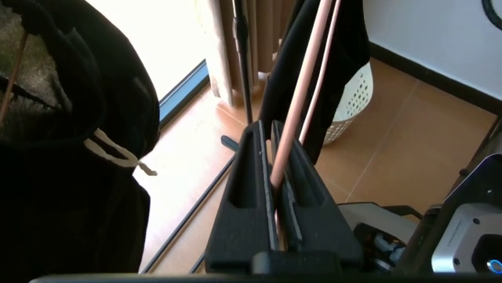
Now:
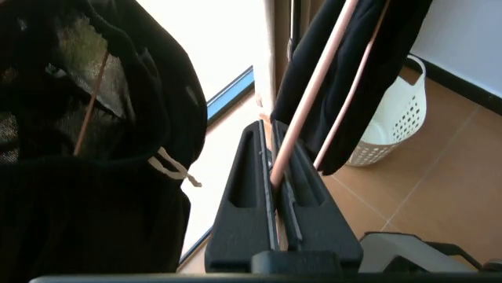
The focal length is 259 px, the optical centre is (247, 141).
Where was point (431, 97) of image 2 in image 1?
[377, 74]
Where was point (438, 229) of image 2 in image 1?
[393, 196]
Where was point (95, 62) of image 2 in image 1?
[11, 43]
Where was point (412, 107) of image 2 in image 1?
[361, 84]
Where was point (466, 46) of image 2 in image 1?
[402, 26]
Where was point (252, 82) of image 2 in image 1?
[207, 75]
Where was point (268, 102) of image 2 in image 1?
[224, 90]
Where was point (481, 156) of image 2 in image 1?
[424, 125]
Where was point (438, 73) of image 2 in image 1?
[381, 52]
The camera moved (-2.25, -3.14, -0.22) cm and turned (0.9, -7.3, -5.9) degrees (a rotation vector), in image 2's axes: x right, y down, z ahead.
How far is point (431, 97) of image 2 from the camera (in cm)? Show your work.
In image 1: (377, 74)
Lens distortion: small
Corrected for the turn = (377, 74) rotated by (-0.9, 7.3, 5.9) degrees = (427, 90)
Disparity in y = 90 - 97 = -7 px, too small to triangulate
Depth: about 136.3 cm
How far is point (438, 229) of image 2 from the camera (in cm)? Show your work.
In image 1: (393, 196)
Lens distortion: small
Corrected for the turn = (393, 196) rotated by (-0.9, 7.3, 5.9) degrees = (433, 223)
Disparity in y = 223 - 229 = -6 px, too small to triangulate
Depth: about 109.8 cm
